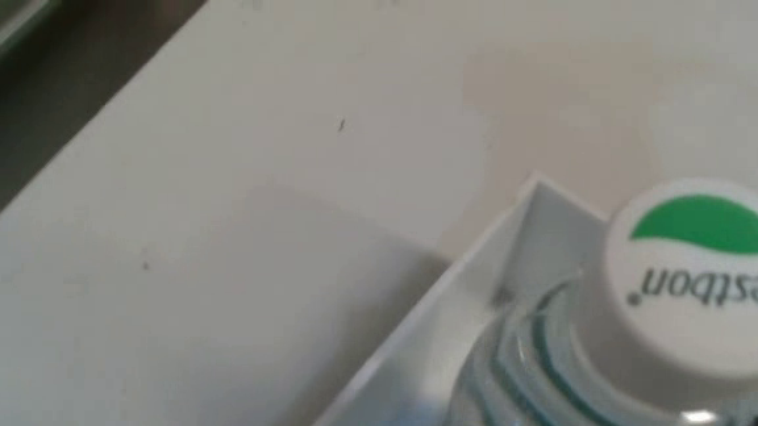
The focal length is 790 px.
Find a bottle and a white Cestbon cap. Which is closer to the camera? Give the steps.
Bottle: at (598, 421), depth ≈ 13.6 cm
White Cestbon cap: at (700, 299), depth ≈ 10.9 cm
Compare the depths: 10.9 < 13.6
Answer: white Cestbon cap
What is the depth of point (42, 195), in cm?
33.0
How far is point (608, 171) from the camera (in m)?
0.356
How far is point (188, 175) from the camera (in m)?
0.339
